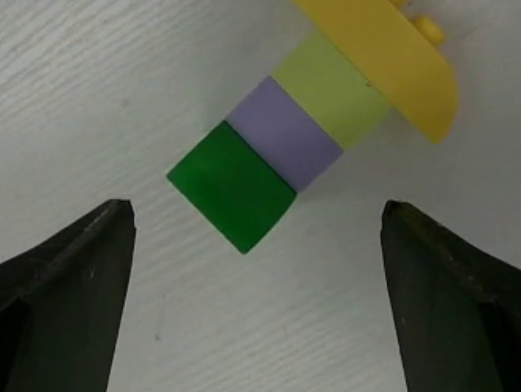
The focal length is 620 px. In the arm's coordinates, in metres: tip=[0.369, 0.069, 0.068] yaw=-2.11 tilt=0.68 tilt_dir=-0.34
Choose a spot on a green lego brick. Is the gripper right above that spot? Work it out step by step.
Green lego brick: pixel (223, 177)
Going straight down, the gripper lands at: (274, 178)
Error right in the image: about -0.014 m
Error up in the image: about 0.002 m
Image right, in the arm's axes = (cos(yaw), sin(yaw)) = (cos(-2.11), sin(-2.11)) = (-0.513, -0.858)
Image up, in the arm's axes = (-sin(yaw), cos(yaw)) = (0.858, -0.513)
Move = error right * image right + error up * image up = -0.014 * (-0.513, -0.858) + 0.002 * (0.858, -0.513) = (0.009, 0.011) m
Target = tip + move = (0.369, 0.069) + (0.009, 0.011) = (0.378, 0.080) m
Length of the move = sqrt(0.009^2 + 0.011^2) = 0.014 m
Lined up (within 0.02 m)? 0.014 < 0.02, so yes
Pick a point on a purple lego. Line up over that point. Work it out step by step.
Purple lego: pixel (272, 124)
Going straight down, the gripper lands at: (274, 178)
Error right in the image: about -0.001 m
Error up in the image: about 0.016 m
Image right, in the arm's axes = (cos(yaw), sin(yaw)) = (cos(-2.11), sin(-2.11)) = (-0.513, -0.858)
Image up, in the arm's axes = (-sin(yaw), cos(yaw)) = (0.858, -0.513)
Move = error right * image right + error up * image up = -0.001 * (-0.513, -0.858) + 0.016 * (0.858, -0.513) = (0.014, -0.007) m
Target = tip + move = (0.369, 0.069) + (0.014, -0.007) = (0.383, 0.062) m
Length of the move = sqrt(0.014^2 + (-0.007)^2) = 0.016 m
Already lined up (within 0.02 m)? 0.016 < 0.02, so yes
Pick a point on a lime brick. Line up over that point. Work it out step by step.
Lime brick: pixel (318, 76)
Going straight down, the gripper lands at: (274, 178)
Error right in the image: about 0.012 m
Error up in the image: about 0.029 m
Image right, in the arm's axes = (cos(yaw), sin(yaw)) = (cos(-2.11), sin(-2.11)) = (-0.513, -0.858)
Image up, in the arm's axes = (-sin(yaw), cos(yaw)) = (0.858, -0.513)
Move = error right * image right + error up * image up = 0.012 * (-0.513, -0.858) + 0.029 * (0.858, -0.513) = (0.019, -0.025) m
Target = tip + move = (0.369, 0.069) + (0.019, -0.025) = (0.388, 0.044) m
Length of the move = sqrt(0.019^2 + (-0.025)^2) = 0.031 m
Already lined up (within 0.02 m)? 0.031 >= 0.02, so no
